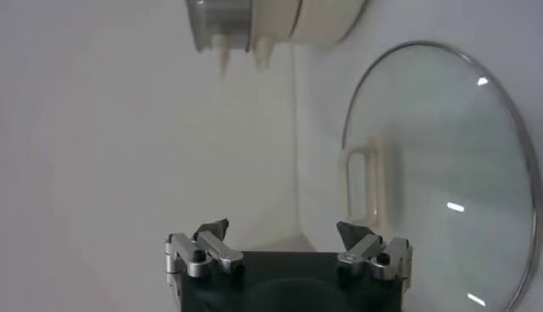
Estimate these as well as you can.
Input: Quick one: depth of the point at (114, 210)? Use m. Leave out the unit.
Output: 0.696
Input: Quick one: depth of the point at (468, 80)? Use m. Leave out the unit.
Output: 0.222
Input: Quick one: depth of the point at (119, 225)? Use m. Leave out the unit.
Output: 0.702
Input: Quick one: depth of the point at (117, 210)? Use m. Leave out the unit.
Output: 0.697
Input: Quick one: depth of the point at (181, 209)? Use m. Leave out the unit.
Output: 0.718
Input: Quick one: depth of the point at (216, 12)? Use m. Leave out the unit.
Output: 0.305
